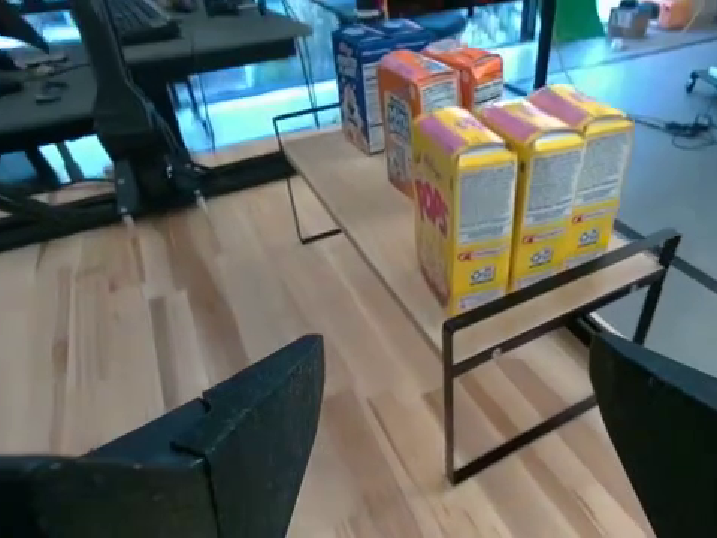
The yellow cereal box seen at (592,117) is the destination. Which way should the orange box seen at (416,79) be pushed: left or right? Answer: right
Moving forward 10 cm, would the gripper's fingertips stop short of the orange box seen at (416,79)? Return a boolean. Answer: True
